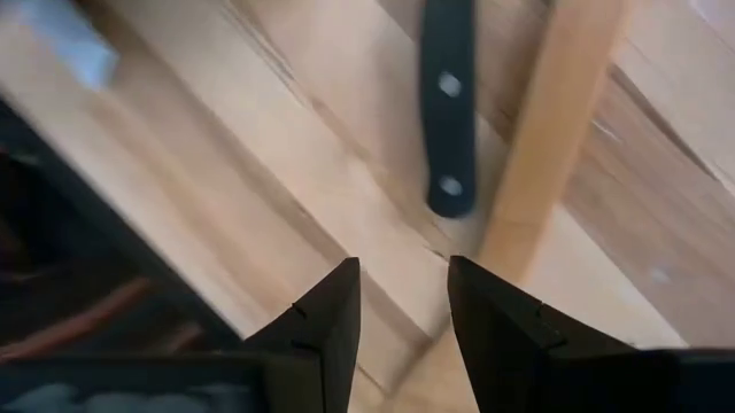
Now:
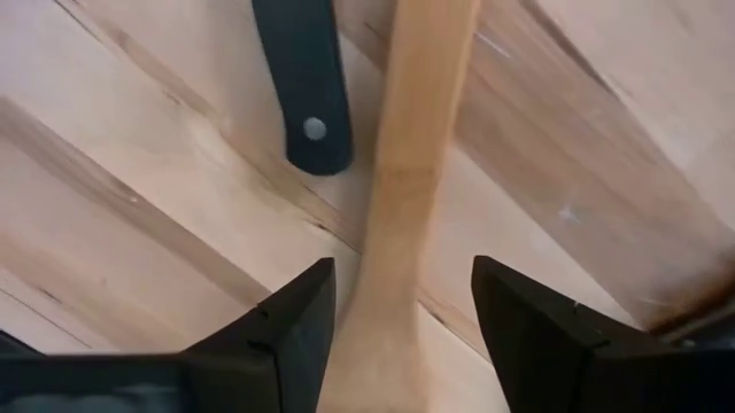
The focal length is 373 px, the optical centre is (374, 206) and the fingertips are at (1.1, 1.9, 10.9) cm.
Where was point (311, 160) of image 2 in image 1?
[442, 204]
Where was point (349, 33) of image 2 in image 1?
[485, 114]
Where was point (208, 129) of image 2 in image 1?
[366, 173]
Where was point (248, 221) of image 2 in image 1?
[383, 243]
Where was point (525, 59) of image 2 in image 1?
[633, 144]
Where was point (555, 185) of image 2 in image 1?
[650, 249]
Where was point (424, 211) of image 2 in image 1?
[527, 255]
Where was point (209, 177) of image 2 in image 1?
[360, 207]
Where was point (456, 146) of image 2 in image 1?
[562, 208]
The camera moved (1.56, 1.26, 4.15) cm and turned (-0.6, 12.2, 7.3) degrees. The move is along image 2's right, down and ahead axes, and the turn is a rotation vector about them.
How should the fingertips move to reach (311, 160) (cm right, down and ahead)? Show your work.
In image 1: (442, 204)
Lens distortion: small
With the camera's turn undone = (442, 204) rotated by (0.6, -12.2, -7.3) degrees = (361, 197)
Disparity in x = 361 − 311 = 50 px
Pixels from centre = 361 − 374 = -13 px
Depth = (focal length × move right − pixels from centre × move ahead) ÷ disparity = (373 × 1.56 − (-13) × 4.15) ÷ 50 = (581.88 − (-53.95)) ÷ 50 = 635.83 ÷ 50 = 12.7 cm
Right of the camera = (x − centre x) × depth ÷ focal length = (311 − 374) × 12.7 ÷ 373 = -2.1 cm
Down from the camera = (y − centre y) × depth ÷ focal length = (160 − 206) × 12.7 ÷ 373 = -1.6 cm
From the fingertips = (right, down, depth) − fingertips = (-2.1, -1.6, 12.7) − (1.1, 1.9, 10.9) = (-3.2, -3.5, 1.8) cm
Is that point where the fingertips would close? no
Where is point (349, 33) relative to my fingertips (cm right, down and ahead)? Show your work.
In image 1: (485, 114)
Lens distortion: small
With the camera's turn undone = (485, 114) rotated by (0.6, -12.2, -7.3) degrees = (391, 105)
Disparity in y = 105 − 33 = 72 px
Pixels from centre = 105 − 206 = -101 px
Depth = (focal length × move down − pixels from centre × move ahead) ÷ disparity = (373 × 1.26 − (-101) × 4.15) ÷ 72 = (469.98 − (-419.15)) ÷ 72 = 889.13 ÷ 72 = 12.3 cm
Right of the camera = (x − centre x) × depth ÷ focal length = (349 − 374) × 12.3 ÷ 373 = -0.8 cm
Down from the camera = (y − centre y) × depth ÷ focal length = (33 − 206) × 12.3 ÷ 373 = -5.7 cm
From the fingertips = (right, down, depth) − fingertips = (-0.8, -5.7, 12.3) − (1.1, 1.9, 10.9) = (-1.9, -7.6, 1.4) cm
Is that point where the fingertips would close? no
